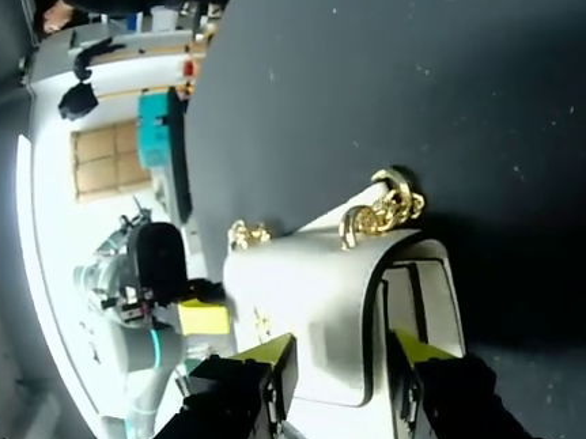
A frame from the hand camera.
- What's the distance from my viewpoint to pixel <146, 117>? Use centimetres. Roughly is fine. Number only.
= 125
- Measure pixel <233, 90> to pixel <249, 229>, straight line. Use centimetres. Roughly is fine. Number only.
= 18
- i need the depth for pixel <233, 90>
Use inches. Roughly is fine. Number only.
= 13
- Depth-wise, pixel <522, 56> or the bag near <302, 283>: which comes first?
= pixel <522, 56>
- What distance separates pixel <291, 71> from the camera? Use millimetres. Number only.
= 194
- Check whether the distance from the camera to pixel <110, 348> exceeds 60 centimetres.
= No.
